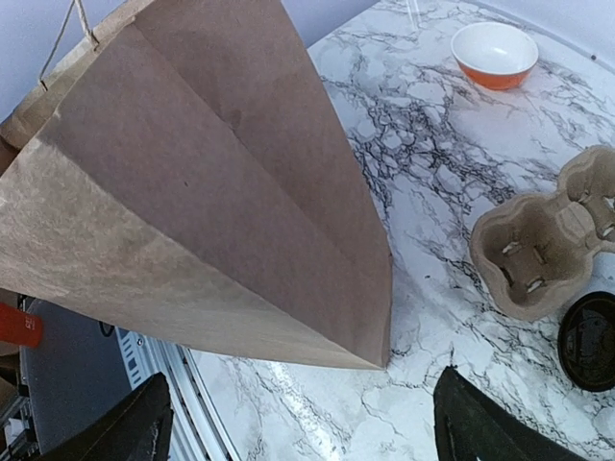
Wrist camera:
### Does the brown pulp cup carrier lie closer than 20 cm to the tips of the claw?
No.

